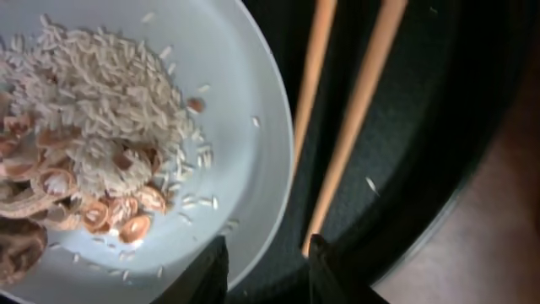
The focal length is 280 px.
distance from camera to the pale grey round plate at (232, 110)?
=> Depth: 5.1 inches.
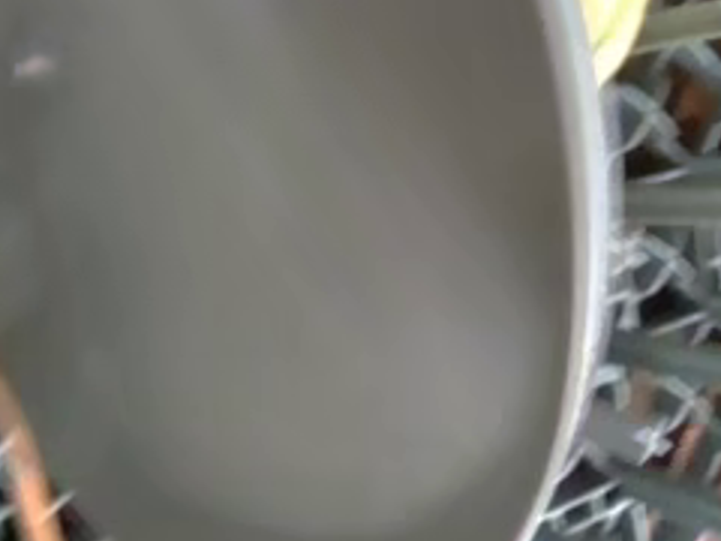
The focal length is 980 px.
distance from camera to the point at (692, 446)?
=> Depth: 15.4 inches.
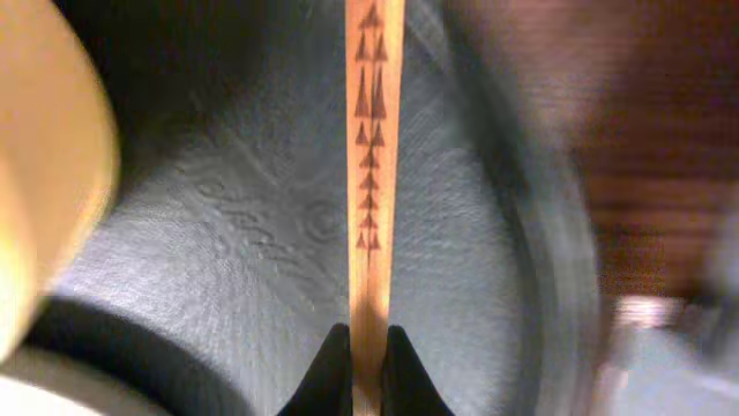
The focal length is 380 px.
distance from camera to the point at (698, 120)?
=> Depth: 3.9 inches.
